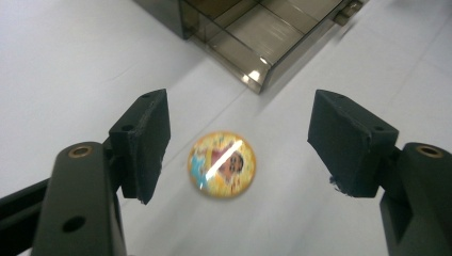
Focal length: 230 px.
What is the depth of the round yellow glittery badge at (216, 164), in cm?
14.8
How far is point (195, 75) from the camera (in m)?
0.185
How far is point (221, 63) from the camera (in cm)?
19.1
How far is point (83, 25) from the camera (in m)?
0.202
